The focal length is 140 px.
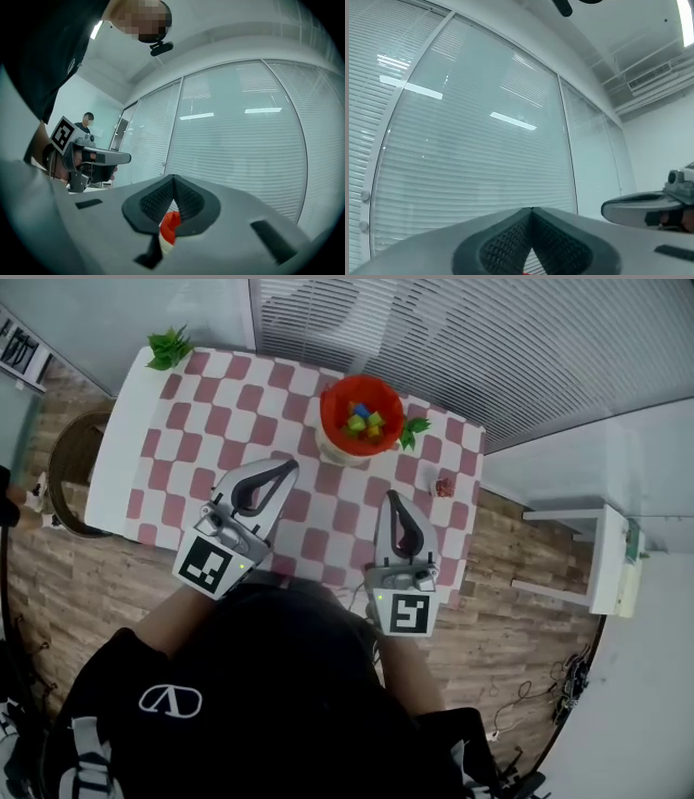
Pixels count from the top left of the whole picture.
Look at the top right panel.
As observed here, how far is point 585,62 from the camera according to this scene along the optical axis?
7.669 feet

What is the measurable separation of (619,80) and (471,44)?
320.6 cm

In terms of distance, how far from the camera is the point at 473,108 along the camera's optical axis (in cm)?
67.7

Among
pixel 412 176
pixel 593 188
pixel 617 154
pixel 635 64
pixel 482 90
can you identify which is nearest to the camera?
pixel 412 176

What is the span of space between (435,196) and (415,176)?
0.354 ft

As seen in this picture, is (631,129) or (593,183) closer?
(593,183)

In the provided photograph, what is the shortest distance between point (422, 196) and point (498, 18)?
1.515 metres

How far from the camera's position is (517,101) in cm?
87.7

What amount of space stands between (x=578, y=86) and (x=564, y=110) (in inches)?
26.07

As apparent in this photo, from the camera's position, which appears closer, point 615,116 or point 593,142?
point 593,142

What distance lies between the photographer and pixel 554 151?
95.4 cm

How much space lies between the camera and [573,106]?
53.50 inches

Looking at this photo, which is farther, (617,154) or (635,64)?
(635,64)

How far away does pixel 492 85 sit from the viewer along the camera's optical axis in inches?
31.33

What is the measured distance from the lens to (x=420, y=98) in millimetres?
532

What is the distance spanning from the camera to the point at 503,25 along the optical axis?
1.088m

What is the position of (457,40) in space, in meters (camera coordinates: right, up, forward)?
(-0.406, 0.605, 0.732)

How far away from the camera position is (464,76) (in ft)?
2.286

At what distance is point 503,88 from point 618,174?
189.0 centimetres

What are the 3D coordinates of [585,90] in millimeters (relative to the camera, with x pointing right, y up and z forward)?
(861, 640, 1718)

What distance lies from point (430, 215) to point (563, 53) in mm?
2136

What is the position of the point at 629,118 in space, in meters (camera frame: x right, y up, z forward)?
(2.321, 0.426, 2.531)

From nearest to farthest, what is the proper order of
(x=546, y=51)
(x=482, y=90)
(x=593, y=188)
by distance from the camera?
(x=482, y=90) < (x=593, y=188) < (x=546, y=51)
